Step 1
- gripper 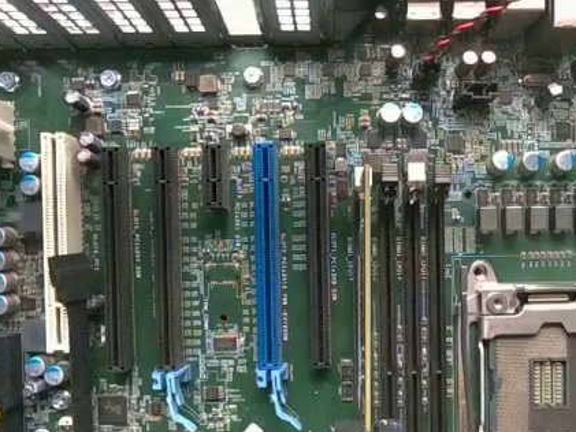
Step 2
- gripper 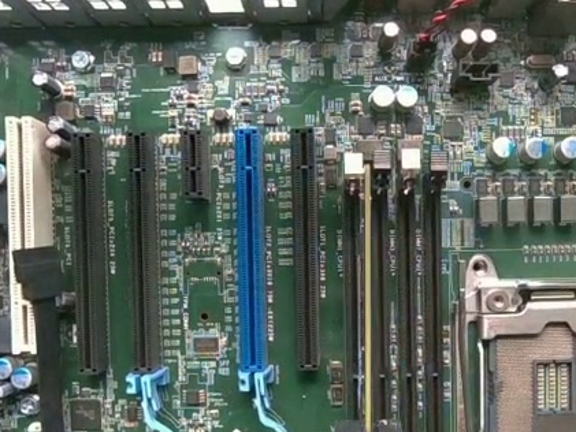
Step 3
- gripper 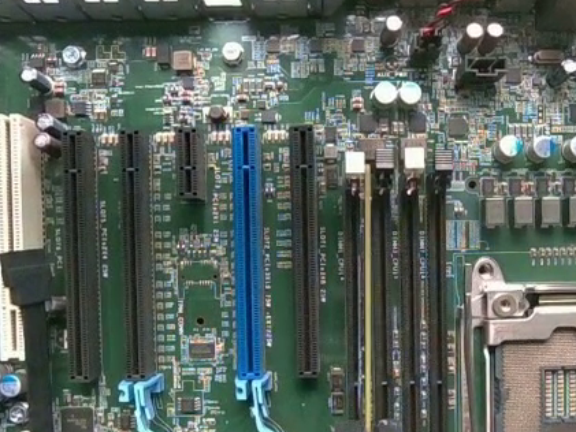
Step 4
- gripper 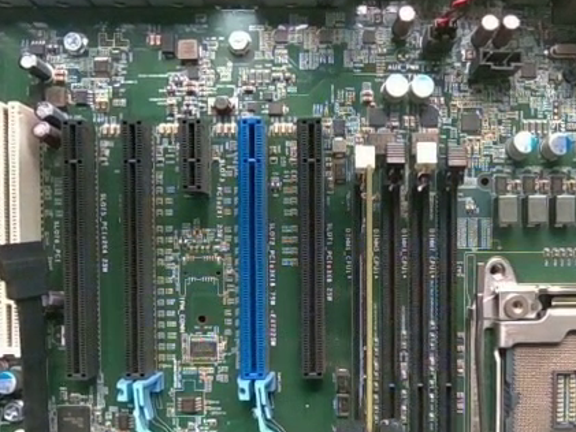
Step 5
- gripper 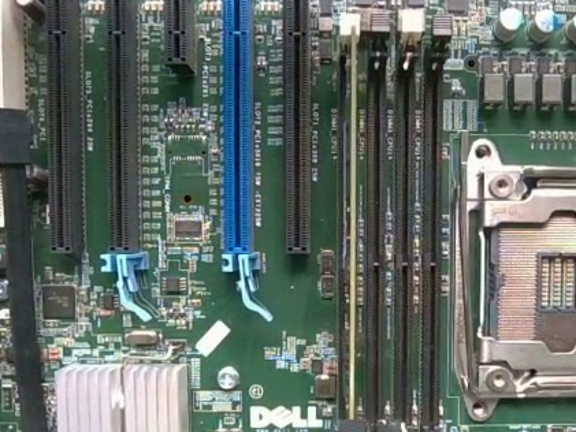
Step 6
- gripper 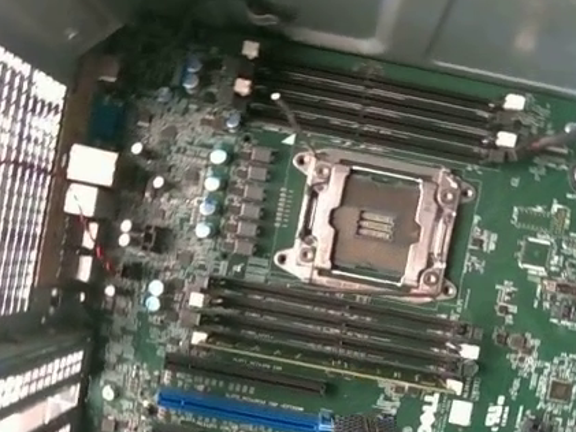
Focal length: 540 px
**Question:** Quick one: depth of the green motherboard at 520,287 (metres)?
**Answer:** I'd estimate 0.293 meters.

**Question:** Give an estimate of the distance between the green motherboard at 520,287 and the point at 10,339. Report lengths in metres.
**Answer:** About 0.263 meters.

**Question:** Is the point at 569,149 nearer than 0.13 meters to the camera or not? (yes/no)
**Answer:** No

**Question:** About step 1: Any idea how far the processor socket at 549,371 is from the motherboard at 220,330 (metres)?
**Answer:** I get 0.139 meters.

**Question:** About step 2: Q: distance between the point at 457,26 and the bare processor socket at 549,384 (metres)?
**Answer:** Best guess: 0.145 meters.

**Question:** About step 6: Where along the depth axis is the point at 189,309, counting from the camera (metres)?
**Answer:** Estimated at 0.305 meters.

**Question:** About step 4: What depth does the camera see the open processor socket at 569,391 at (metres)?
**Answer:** The depth is 0.183 meters.

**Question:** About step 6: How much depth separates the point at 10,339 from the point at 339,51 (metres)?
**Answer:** 0.056 meters.

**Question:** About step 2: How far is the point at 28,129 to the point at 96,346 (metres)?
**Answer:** ~0.082 meters

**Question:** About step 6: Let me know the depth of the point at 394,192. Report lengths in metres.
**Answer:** The point at 394,192 sits about 0.300 meters away.

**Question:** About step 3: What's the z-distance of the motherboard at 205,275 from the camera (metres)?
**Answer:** Close to 0.205 meters.

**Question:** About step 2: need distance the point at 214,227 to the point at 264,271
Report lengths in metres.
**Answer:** About 0.026 meters, straight-line.

